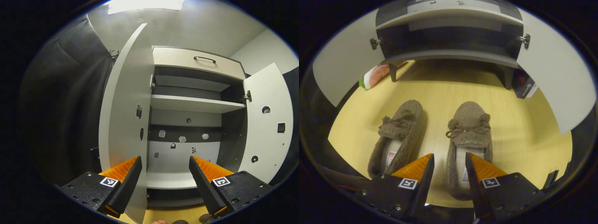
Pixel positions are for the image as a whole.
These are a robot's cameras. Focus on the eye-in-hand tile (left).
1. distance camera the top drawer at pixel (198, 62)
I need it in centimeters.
33.5 cm, roughly.
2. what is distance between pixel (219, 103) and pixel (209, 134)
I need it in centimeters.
They're about 31.0 cm apart.
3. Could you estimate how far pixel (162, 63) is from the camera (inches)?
That's 13.9 in.
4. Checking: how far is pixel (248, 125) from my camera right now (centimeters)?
It's 26.3 cm away.
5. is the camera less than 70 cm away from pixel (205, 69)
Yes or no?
Yes
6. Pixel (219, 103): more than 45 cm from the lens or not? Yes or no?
No
